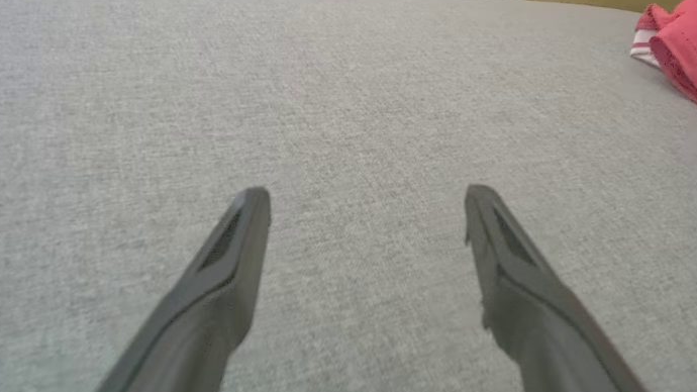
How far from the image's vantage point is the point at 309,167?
173 millimetres

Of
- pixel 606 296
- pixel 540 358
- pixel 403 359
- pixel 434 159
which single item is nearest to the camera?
pixel 540 358

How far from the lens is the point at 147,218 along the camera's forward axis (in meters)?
0.144

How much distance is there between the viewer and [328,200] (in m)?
0.164

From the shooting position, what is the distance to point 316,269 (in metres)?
0.144

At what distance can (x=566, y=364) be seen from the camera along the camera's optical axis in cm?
6.7

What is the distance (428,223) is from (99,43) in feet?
0.511

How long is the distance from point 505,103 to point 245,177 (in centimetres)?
13.7

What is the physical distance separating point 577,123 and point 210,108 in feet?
0.567

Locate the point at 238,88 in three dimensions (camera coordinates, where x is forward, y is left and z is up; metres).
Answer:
(0.198, 0.044, 0.044)

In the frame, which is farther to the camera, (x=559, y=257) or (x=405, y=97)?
(x=405, y=97)

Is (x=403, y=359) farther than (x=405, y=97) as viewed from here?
No

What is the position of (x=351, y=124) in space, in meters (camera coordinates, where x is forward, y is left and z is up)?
(0.195, -0.001, 0.029)

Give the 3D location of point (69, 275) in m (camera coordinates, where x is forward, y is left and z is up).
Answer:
(0.127, 0.071, -0.020)

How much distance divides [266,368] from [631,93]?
0.269 meters

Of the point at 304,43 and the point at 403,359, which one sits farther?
the point at 304,43

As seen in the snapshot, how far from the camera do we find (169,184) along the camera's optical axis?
15.5cm

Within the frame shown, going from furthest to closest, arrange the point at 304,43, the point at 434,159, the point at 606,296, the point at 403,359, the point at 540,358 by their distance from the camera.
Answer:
1. the point at 304,43
2. the point at 434,159
3. the point at 606,296
4. the point at 403,359
5. the point at 540,358

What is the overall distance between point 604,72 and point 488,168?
0.163 m

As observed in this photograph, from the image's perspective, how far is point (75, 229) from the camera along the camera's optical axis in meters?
0.137

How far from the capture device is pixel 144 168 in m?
0.157

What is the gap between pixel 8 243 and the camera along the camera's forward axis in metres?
0.129

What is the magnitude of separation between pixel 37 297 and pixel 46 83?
0.304ft
